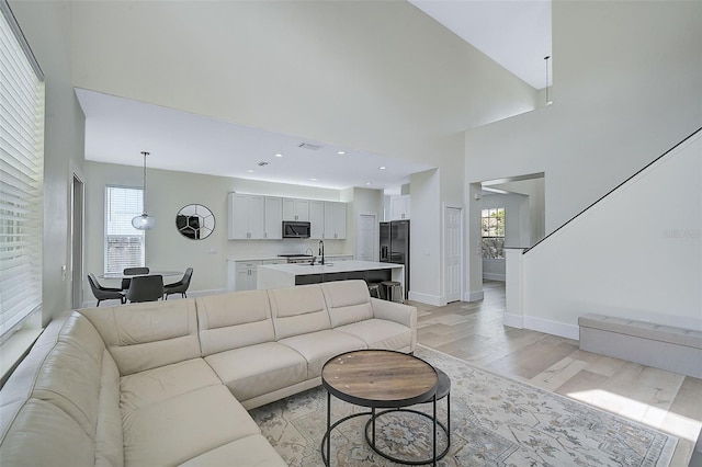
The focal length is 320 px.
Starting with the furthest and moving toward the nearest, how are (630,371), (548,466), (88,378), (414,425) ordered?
1. (630,371)
2. (414,425)
3. (548,466)
4. (88,378)

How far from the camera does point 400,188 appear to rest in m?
9.02

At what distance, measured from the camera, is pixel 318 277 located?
5.18 metres

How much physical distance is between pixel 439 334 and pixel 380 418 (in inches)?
89.7

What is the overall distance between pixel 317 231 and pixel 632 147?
6.57 metres

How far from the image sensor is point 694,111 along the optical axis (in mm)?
4516

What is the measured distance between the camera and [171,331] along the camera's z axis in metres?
2.51

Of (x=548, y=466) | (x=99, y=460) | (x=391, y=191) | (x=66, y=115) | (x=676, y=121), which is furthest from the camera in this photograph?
(x=391, y=191)

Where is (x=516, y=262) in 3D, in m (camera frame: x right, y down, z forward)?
(2.55, 0.45, 4.91)

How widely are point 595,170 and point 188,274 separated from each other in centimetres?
710

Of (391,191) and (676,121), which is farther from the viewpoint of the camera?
(391,191)

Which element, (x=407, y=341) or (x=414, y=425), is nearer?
(x=414, y=425)

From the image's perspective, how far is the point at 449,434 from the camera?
2.10 meters

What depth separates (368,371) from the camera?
209cm

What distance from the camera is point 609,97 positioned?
513 centimetres

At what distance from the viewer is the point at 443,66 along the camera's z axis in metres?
6.59

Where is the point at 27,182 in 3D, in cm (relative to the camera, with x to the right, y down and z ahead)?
(-199, -31, 195)

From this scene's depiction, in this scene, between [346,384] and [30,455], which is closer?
[30,455]

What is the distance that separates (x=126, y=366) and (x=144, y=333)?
25 cm

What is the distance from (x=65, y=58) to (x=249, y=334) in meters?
2.90

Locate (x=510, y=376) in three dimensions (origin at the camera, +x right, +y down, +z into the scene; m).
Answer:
(1.57, 1.41, 3.13)

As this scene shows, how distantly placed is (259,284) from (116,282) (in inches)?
92.8

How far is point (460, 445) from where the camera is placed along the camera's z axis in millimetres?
2086
